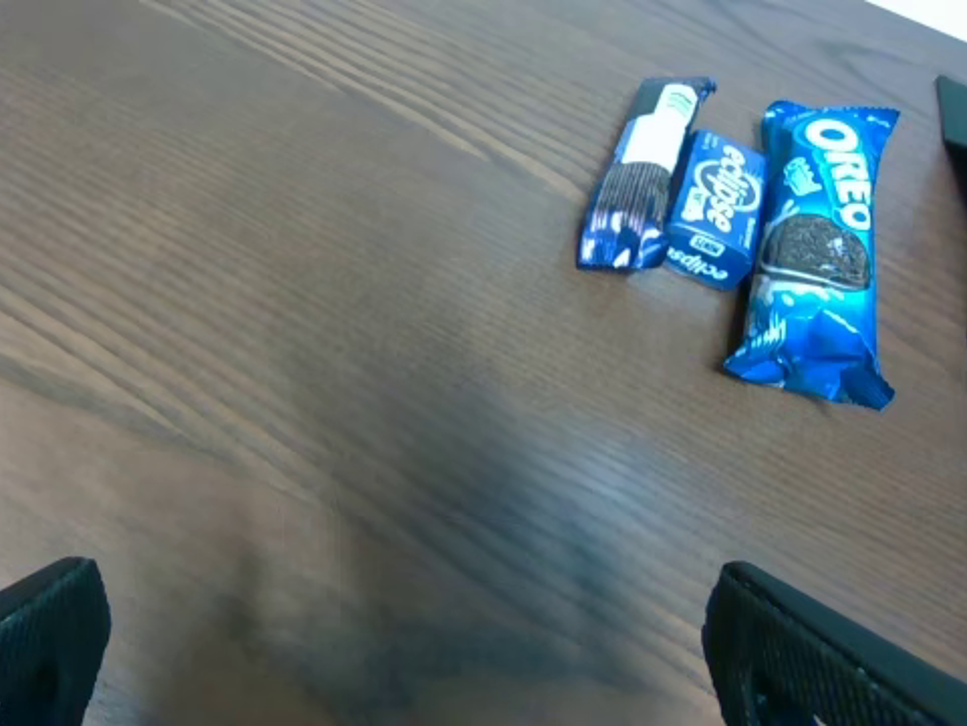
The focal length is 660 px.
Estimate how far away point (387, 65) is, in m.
0.325
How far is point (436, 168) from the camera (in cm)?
29.0
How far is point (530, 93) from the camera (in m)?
0.334
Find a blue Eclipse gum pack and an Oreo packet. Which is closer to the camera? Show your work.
Blue Eclipse gum pack: at (712, 230), depth ≈ 26.5 cm
Oreo packet: at (806, 353), depth ≈ 23.0 cm
Comparison: 23.0 < 26.5
Answer: Oreo packet
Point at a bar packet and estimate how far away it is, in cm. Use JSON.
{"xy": [623, 234], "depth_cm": 25.8}
